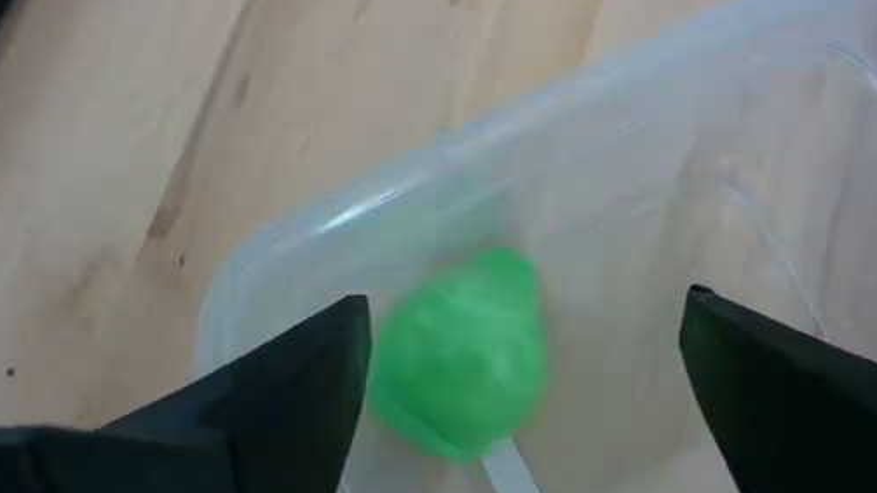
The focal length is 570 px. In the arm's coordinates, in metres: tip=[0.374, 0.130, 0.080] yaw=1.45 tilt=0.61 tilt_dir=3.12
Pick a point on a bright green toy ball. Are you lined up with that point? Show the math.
Bright green toy ball: at (455, 356)
Spot straight below the gripper: (519, 330)
Gap right in the picture ≈ -0.016 m
Gap up in the picture ≈ -0.006 m
Picture right, in the arm's axes = (cos(yaw), sin(yaw)) = (cos(1.45), sin(1.45)) = (0.121, 0.993)
Picture up, in the arm's axes = (-sin(yaw), cos(yaw)) = (-0.993, 0.121)
Move = gap right · picture right + gap up · picture up = -0.016 · (0.121, 0.993) + (-0.006) · (-0.993, 0.121) = (0.004, -0.017) m
Goal = tip + move = (0.374, 0.130) + (0.004, -0.017) = (0.378, 0.113) m
Length of the move = √(0.004² + (-0.017)²) = 0.017 m
Lined up (within 0.02 m)? 0.017 < 0.02, so yes
